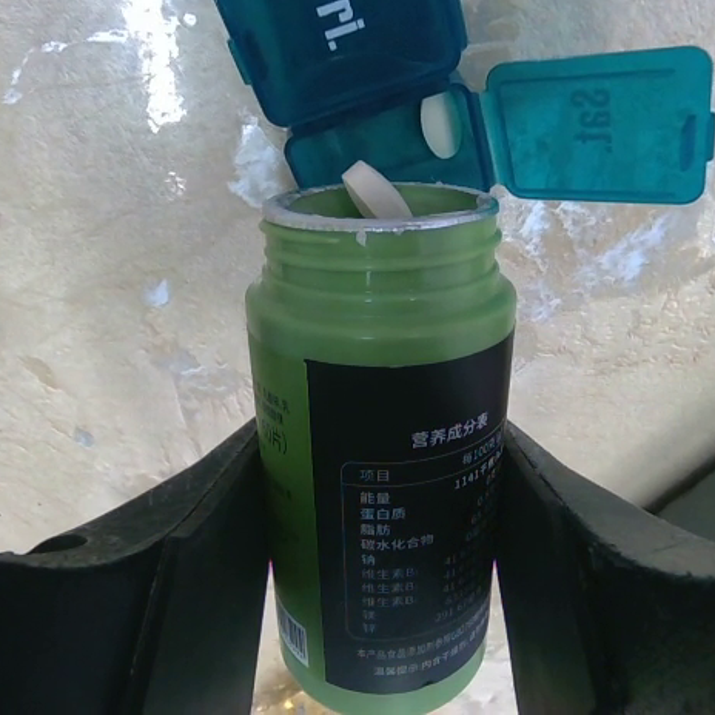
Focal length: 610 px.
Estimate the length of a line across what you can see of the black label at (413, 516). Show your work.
True size: about 3.5 cm
Endpoints: (317, 522), (496, 512)
Apparent size = sqrt((496 - 317)^2 + (522 - 512)^2) = 179 px
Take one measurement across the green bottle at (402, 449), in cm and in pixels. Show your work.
True size: about 4.4 cm
Endpoints: (261, 449), (501, 449)
Apparent size = 501 - 261 = 240 px
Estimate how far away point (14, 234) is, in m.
0.151
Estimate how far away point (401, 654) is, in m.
0.114
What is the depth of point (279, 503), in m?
0.112
